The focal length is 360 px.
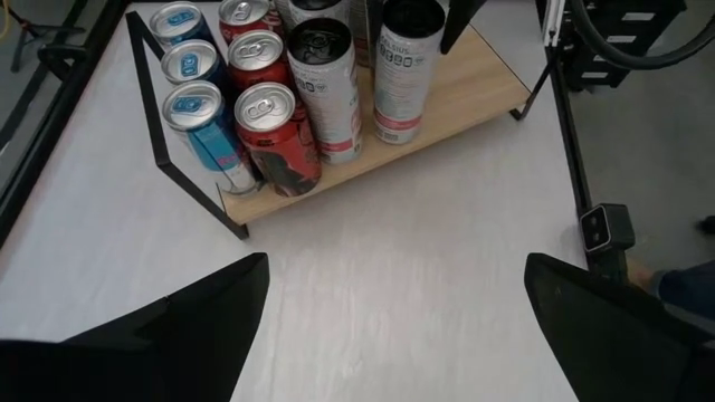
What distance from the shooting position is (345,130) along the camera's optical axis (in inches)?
14.54

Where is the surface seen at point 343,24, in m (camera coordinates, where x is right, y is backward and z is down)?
(-0.015, -0.308, -0.154)

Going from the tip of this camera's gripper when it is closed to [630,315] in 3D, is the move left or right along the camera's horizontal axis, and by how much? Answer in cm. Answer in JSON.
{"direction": "right", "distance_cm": 4.1}

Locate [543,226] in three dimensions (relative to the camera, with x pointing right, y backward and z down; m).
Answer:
(0.218, -0.430, 0.026)

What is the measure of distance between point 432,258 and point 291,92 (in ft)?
0.79

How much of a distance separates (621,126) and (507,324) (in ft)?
4.79

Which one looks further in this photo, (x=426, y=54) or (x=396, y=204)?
(x=396, y=204)

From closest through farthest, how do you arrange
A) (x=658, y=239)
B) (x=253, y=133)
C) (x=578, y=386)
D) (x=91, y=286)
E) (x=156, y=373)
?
(x=156, y=373) → (x=578, y=386) → (x=253, y=133) → (x=91, y=286) → (x=658, y=239)

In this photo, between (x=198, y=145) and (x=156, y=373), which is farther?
(x=198, y=145)

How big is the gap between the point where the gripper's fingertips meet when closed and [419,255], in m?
0.32

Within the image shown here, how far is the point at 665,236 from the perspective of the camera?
1.25 meters

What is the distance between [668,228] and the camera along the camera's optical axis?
1.26 m

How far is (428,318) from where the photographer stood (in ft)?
1.29

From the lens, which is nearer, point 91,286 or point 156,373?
point 156,373

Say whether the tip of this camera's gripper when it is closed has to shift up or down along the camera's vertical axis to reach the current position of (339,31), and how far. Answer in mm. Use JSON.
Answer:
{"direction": "up", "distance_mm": 165}

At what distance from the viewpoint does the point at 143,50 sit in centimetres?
33.7

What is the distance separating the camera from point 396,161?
47.9 cm

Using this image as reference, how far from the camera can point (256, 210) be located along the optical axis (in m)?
0.41

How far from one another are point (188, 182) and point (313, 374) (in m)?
0.23

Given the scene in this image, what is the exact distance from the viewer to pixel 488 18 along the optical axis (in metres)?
0.58

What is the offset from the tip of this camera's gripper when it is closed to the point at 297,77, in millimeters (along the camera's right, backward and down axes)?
(-65, -202, -128)

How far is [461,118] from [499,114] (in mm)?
51

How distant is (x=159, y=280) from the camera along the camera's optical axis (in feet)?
1.40

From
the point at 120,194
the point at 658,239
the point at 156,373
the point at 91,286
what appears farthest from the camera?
the point at 658,239

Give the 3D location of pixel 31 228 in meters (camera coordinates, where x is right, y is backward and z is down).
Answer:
(-0.430, -0.467, 0.031)

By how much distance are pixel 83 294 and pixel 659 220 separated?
164.0cm

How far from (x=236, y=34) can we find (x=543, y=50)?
17.65 inches
